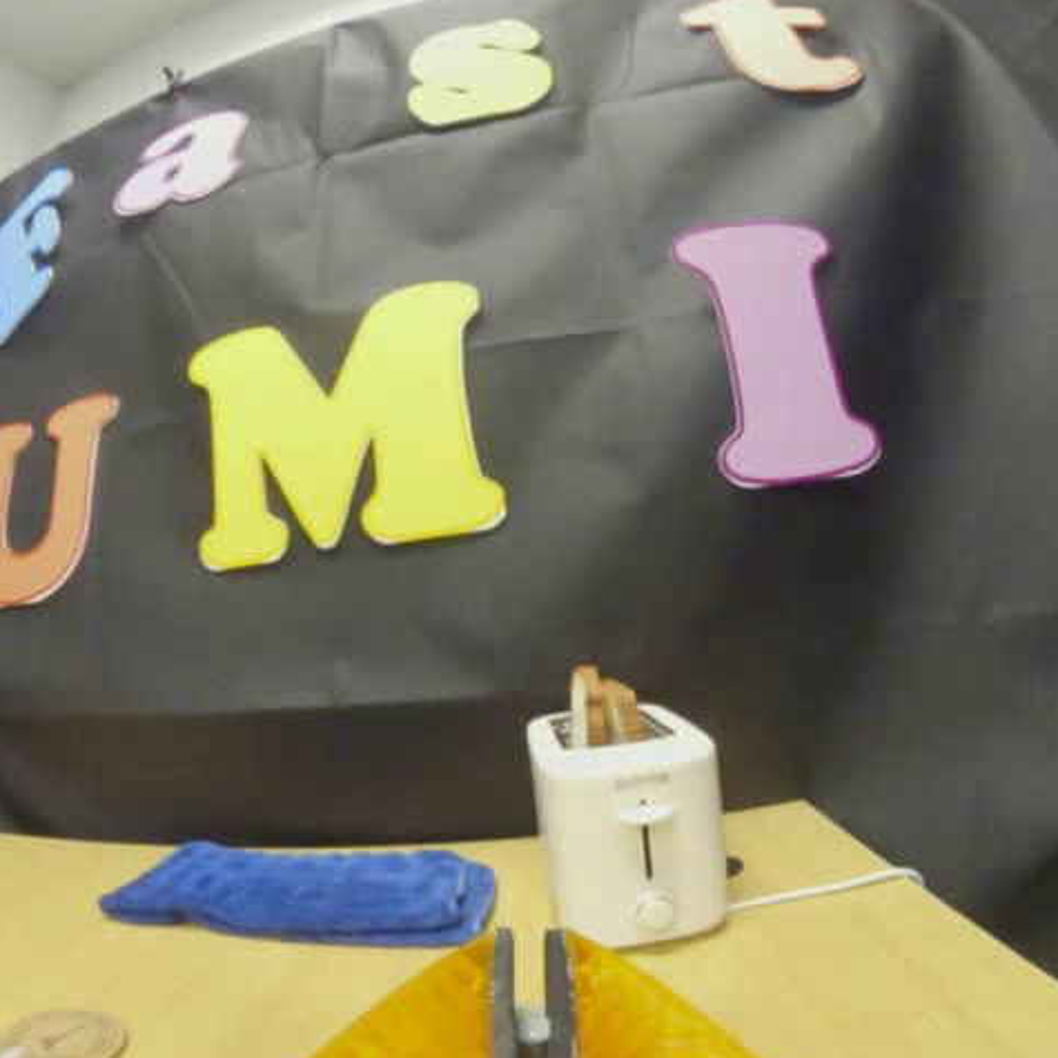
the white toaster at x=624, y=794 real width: 11.9 centimeters
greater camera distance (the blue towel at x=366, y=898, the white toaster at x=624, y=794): The blue towel
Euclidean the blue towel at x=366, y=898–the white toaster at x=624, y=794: 25.6 centimeters
